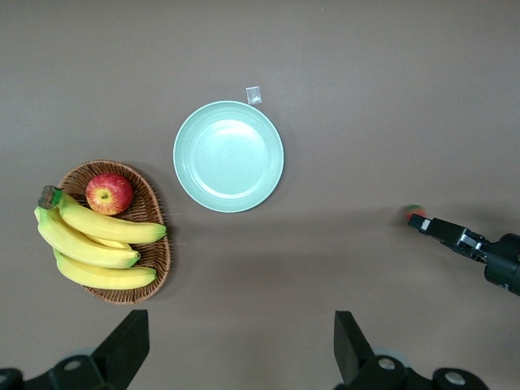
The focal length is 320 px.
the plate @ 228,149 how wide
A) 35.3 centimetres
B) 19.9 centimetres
B) 19.9 centimetres

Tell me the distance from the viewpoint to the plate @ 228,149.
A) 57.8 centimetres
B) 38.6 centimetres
A) 57.8 centimetres

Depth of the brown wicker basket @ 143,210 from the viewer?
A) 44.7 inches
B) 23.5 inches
B) 23.5 inches

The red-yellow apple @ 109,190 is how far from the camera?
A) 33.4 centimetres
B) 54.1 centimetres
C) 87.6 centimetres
B) 54.1 centimetres

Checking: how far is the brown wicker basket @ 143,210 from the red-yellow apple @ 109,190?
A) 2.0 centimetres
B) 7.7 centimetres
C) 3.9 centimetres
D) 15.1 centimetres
B) 7.7 centimetres

